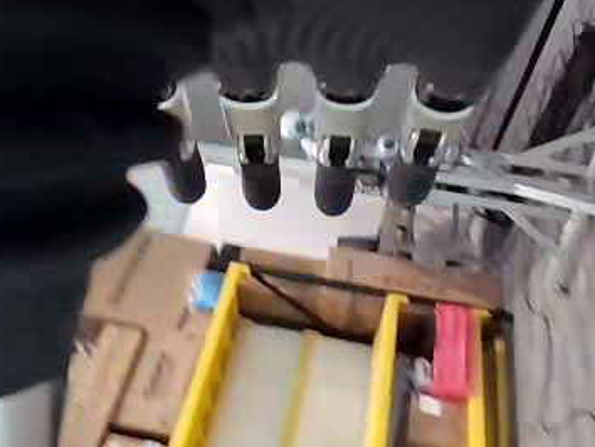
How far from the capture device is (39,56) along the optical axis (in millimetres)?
100

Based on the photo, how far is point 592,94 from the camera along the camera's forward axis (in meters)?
2.120

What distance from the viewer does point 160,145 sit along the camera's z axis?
0.132m

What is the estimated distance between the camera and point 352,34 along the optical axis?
0.107 metres

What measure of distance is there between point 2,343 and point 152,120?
7.3 centimetres

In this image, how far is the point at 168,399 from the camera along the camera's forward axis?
6.090 ft

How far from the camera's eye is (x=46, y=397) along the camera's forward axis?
0.158m

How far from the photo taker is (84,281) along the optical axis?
0.145m

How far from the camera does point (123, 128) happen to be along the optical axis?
0.391ft

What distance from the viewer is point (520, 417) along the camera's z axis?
1.898 m

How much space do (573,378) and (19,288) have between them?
1836mm

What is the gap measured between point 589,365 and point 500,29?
1.747m

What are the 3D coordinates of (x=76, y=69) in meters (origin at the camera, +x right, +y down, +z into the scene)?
(-0.043, -0.029, 0.106)

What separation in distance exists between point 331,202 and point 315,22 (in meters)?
0.150

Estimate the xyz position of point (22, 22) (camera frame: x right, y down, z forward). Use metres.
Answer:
(-0.047, -0.033, 0.094)

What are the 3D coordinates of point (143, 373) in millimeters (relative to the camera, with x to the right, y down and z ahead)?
(-579, 562, 1895)
